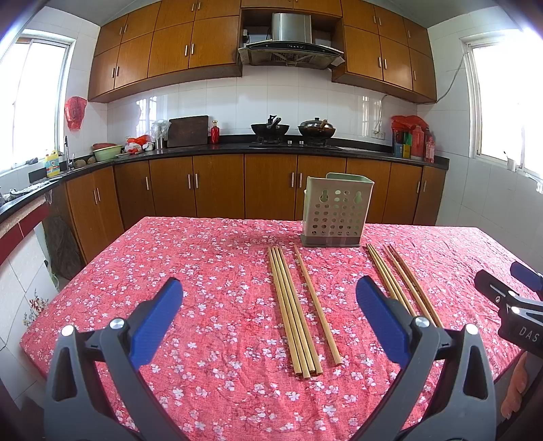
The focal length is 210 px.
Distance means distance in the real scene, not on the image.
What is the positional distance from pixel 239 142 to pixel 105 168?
125.1 cm

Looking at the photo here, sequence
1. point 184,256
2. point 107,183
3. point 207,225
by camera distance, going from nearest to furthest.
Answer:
point 184,256, point 207,225, point 107,183

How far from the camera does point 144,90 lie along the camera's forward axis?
5.142ft

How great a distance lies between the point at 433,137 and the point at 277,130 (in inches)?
67.05

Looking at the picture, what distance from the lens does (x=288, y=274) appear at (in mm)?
328

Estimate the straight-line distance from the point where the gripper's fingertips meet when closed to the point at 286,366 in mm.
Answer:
127

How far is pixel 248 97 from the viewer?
171.8 cm

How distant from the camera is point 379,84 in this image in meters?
1.462

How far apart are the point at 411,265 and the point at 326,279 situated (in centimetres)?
19.6

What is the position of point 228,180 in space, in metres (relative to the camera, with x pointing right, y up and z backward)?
(-0.300, 0.295, -1.454)

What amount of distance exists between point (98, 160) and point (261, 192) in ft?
5.574

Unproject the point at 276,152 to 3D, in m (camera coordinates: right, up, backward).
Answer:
(0.036, 0.481, -1.391)

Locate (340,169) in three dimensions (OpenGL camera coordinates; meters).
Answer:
(0.515, 0.389, -1.456)

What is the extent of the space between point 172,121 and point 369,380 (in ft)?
7.184

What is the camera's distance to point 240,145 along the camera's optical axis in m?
1.613

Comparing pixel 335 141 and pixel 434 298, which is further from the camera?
pixel 335 141

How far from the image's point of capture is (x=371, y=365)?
169 mm

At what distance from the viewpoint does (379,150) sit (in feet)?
6.333

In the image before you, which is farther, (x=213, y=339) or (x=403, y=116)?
(x=403, y=116)

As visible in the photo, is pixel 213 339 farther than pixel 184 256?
No

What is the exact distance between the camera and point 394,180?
58.87 inches

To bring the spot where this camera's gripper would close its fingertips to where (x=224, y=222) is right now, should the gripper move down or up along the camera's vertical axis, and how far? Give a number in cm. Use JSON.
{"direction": "up", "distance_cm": 3.3}

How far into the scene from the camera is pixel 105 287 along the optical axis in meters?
0.253

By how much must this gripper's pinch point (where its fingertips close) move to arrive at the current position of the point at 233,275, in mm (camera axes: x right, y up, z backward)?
(-60, -52, -195)

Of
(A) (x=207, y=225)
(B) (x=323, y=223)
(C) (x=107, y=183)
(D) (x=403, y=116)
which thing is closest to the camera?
(B) (x=323, y=223)

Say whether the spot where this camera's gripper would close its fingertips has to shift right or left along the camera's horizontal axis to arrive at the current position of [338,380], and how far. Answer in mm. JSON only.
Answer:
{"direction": "right", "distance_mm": 69}

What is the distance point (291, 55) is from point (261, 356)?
6.280ft
